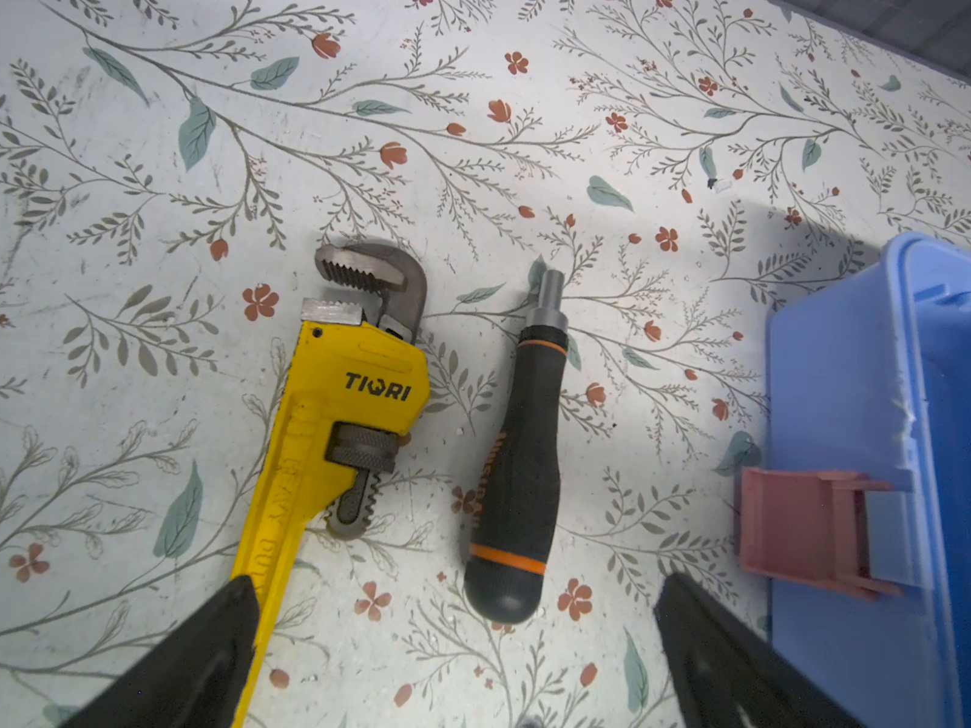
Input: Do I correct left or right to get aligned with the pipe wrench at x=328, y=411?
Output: left
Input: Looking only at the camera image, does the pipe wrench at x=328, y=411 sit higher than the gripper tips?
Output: yes
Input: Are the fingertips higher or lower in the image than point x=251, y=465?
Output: lower
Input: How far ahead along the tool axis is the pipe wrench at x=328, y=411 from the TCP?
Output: 0.081 m
